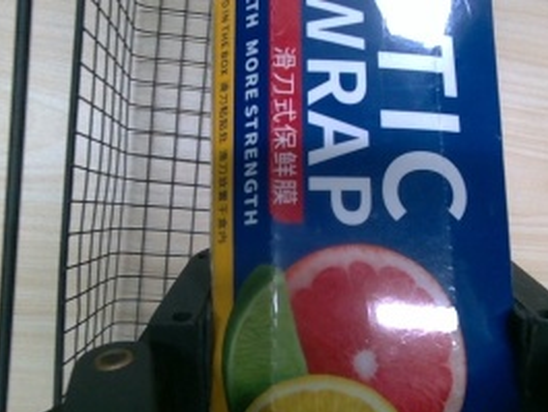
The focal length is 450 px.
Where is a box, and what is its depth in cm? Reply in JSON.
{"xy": [364, 402], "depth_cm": 7.2}
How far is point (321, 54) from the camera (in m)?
0.079
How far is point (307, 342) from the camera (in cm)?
7.3
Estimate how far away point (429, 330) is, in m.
0.075
